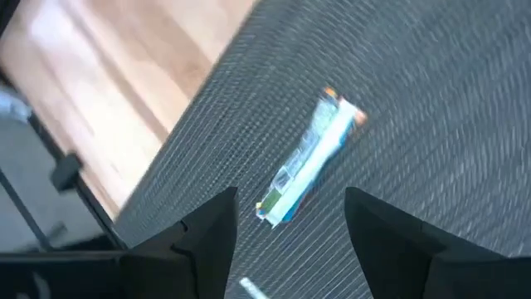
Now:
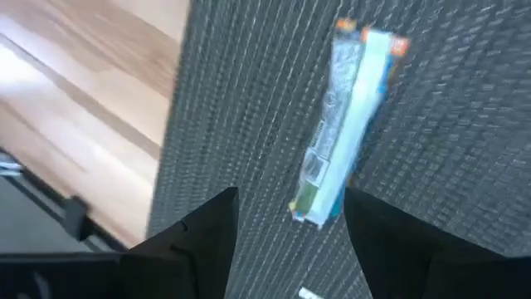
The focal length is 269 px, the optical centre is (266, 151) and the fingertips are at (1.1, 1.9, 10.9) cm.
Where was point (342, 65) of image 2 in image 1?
[321, 116]
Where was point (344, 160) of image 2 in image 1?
[305, 180]
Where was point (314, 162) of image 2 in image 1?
[284, 176]
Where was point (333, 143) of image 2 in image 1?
[301, 166]
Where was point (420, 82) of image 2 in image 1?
[367, 144]
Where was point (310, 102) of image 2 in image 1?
[293, 134]
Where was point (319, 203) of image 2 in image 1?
[278, 208]
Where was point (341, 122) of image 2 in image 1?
[309, 154]
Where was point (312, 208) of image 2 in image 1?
[272, 211]
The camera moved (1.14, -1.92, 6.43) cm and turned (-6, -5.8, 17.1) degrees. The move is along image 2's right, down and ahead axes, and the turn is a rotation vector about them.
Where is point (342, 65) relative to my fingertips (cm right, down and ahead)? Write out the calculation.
In image 1: (321, 116)
Lens distortion: small
Without the rotation = (321, 116) rotated by (6, 5.8, -17.1) degrees = (333, 66)
Parallax in x = 333 - 342 = -9 px, too small to triangulate
Estimated depth ≈ 15.7 cm
Right of the camera = (x - centre x) × depth / focal length = (342 - 266) × 15.7 / 269 = 4.4 cm
Down from the camera = (y - centre y) × depth / focal length = (65 - 151) × 15.7 / 269 = -5.0 cm
Offset = (right, down, depth) - fingertips = (4.4, -5.0, 15.7) - (1.1, 1.9, 10.9) = (3.3, -6.9, 4.8) cm
Between the fingers? no
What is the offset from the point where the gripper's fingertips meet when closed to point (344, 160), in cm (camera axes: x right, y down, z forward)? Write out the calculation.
In image 1: (305, 180)
Lens distortion: small
Without the rotation = (305, 180) rotated by (6, 5.8, -17.1) degrees = (336, 135)
Parallax in y = 135 - 160 = -25 px
Pixels from centre = 135 - 151 = -16 px
Depth = (focal length × move down - pixels from centre × move ahead) / parallax = (269 × (-1.92) - (-16) × 6.43) / (-25) = (-516.48 - (-102.88)) / (-25) = -413.6 / (-25) = 16.5 cm
Right of the camera = (x - centre x) × depth / focal length = (344 - 266) × 16.5 / 269 = 4.8 cm
Down from the camera = (y - centre y) × depth / focal length = (160 - 151) × 16.5 / 269 = 0.6 cm
Offset = (right, down, depth) - fingertips = (4.8, 0.6, 16.5) - (1.1, 1.9, 10.9) = (3.7, -1.3, 5.6) cm
Between the fingers? no
